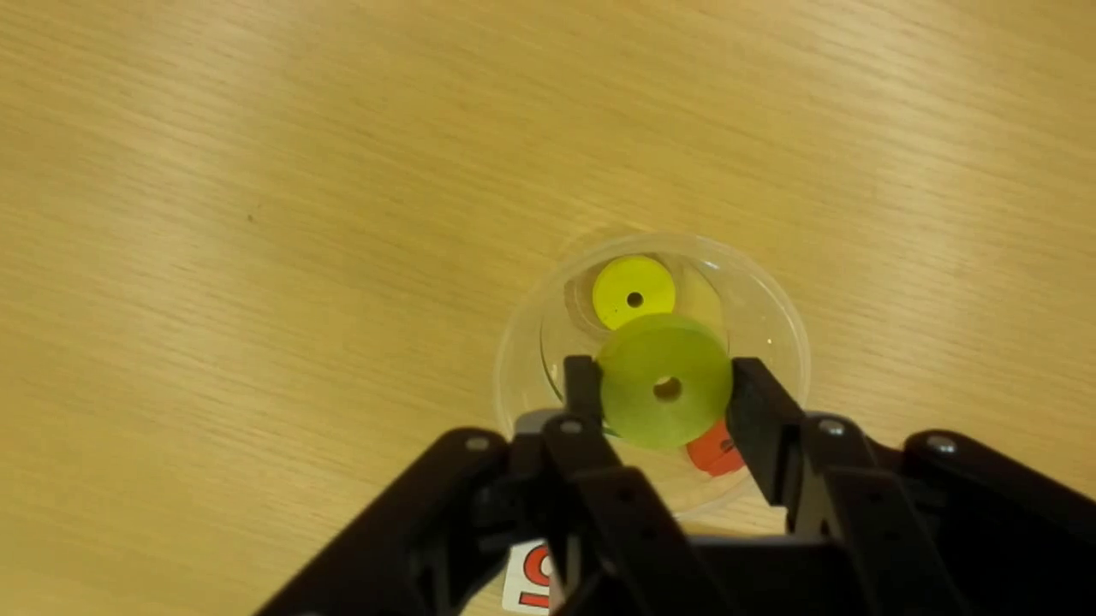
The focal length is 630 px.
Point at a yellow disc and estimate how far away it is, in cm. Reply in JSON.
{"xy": [634, 285], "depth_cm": 28.0}
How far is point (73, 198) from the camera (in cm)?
28.6
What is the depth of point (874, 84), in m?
0.263
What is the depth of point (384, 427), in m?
0.317
